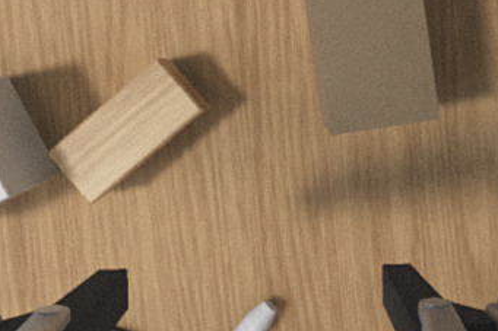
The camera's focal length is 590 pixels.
In your own frame, how far and which ways do you need to move to touch the block at <127, 128>?
a. left by 5cm, then down by 4cm, then forward by 5cm b. left by 5cm, then up by 4cm, then forward by 5cm c. right by 5cm, then up by 4cm, then forward by 5cm d. right by 5cm, then down by 4cm, then forward by 5cm
b. left by 5cm, then up by 4cm, then forward by 5cm
To center the plug on the gripper's axis, what sideways and vertical motion is required?
a. left by 1cm, then up by 4cm b. left by 1cm, then down by 4cm
b. left by 1cm, then down by 4cm
How deep is the plug relative to the fingertips, in the gripper's pointing direction?
a. 7cm b. 10cm c. 14cm
a. 7cm
